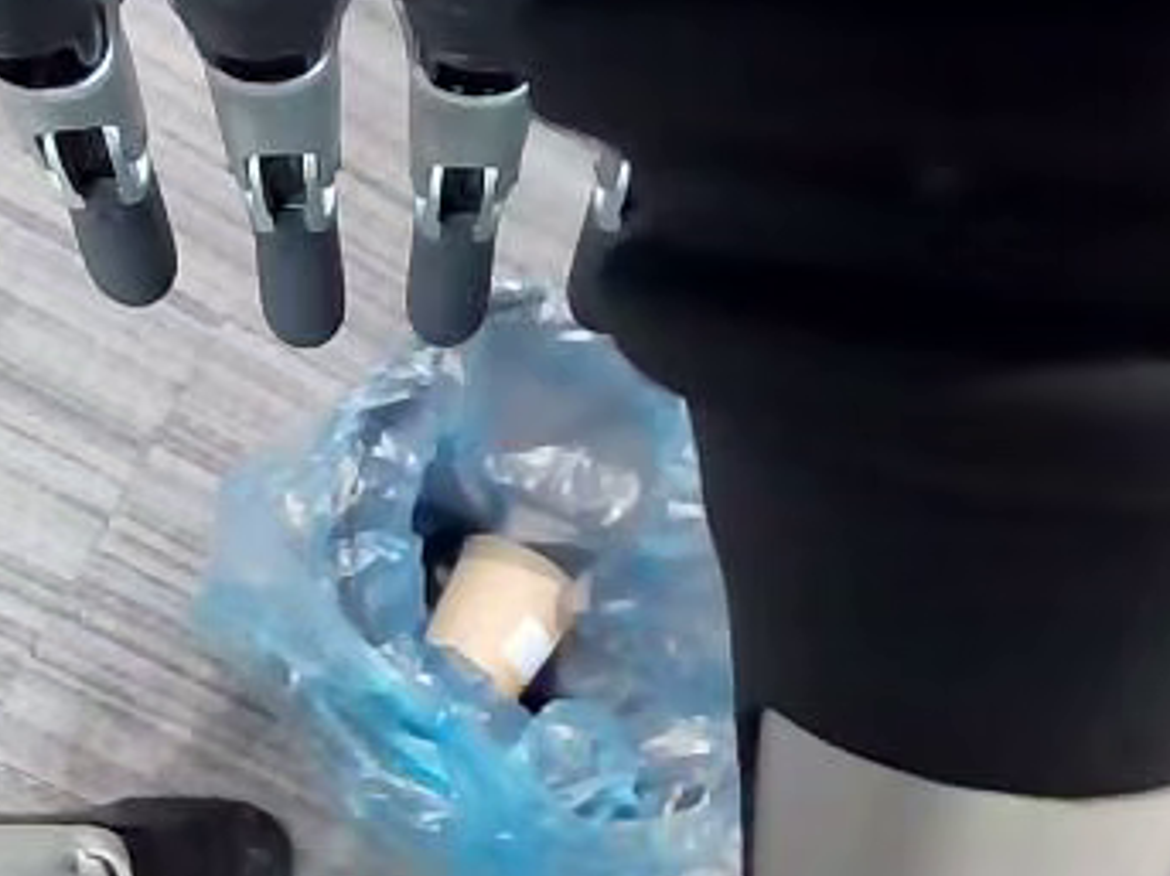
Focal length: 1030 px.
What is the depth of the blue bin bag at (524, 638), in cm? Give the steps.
Actual span ≈ 21.0 cm
Edge pixels: (353, 397), (687, 867)
Span in the image = √((687 - 353)² + (867 - 397)²) = 577 px
Depth = focal length × actual span / span in the image = 1030 × 21.0 / 577 = 37.5 cm
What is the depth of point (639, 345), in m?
0.06
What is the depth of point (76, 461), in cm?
59.2
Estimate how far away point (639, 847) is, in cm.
36.8
